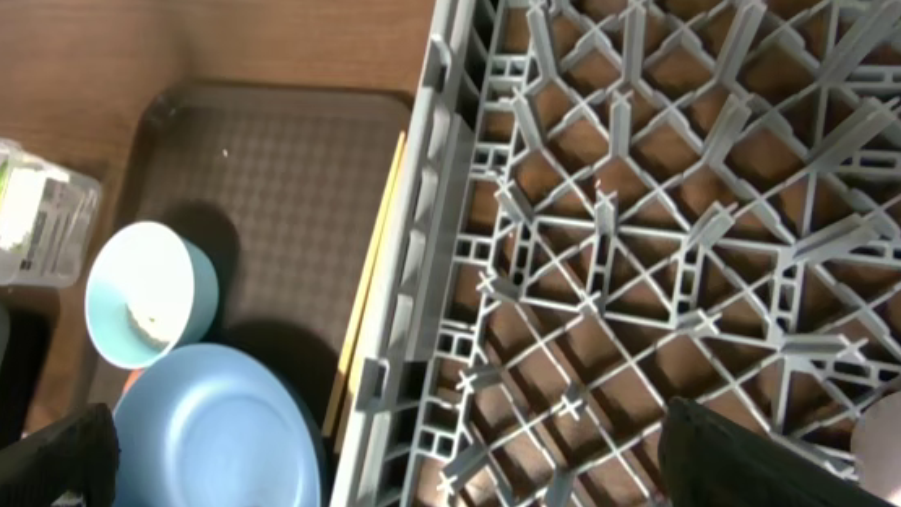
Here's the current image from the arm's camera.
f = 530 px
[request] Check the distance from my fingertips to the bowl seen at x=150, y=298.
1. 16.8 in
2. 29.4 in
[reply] 1. 16.8 in
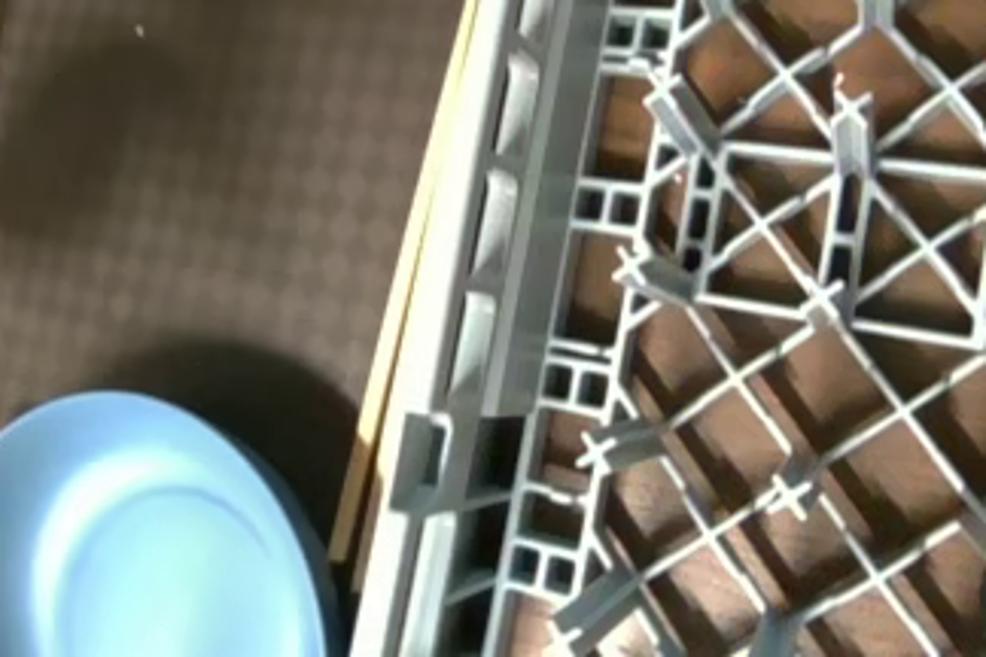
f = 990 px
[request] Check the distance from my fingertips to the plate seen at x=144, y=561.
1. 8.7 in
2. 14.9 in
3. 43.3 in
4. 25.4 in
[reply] 2. 14.9 in
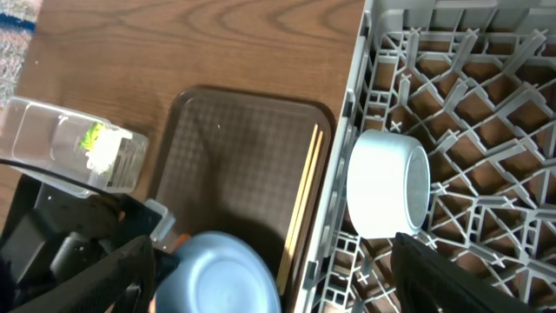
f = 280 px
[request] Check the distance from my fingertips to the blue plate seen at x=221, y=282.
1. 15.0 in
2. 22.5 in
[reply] 1. 15.0 in
